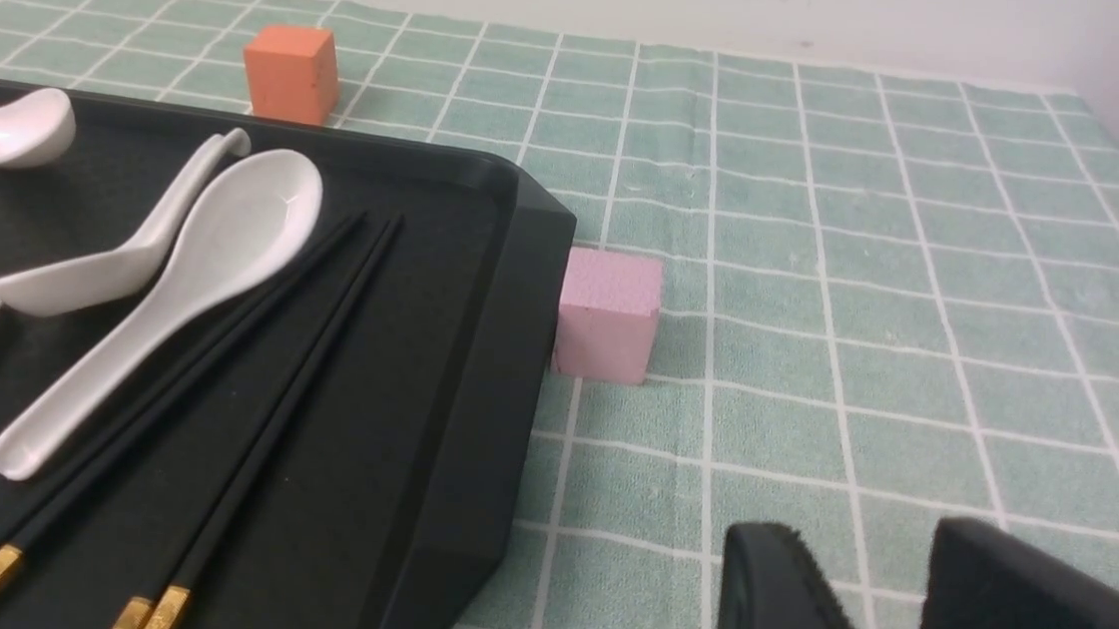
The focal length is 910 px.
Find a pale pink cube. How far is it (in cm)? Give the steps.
Location: (608, 311)
Endpoints: (598, 381), (618, 253)
Span in the image = √((618 - 598)² + (381 - 253)²) = 130 px
Physical span ≈ 4.9 cm
Distance = focal length × physical span / span in the image = 910 × 4.9 / 130 = 34.3 cm
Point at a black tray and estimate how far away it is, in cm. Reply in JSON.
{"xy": [458, 397], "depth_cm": 29.4}
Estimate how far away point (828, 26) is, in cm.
56.8
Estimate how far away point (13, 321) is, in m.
0.346
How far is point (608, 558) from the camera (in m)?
0.282
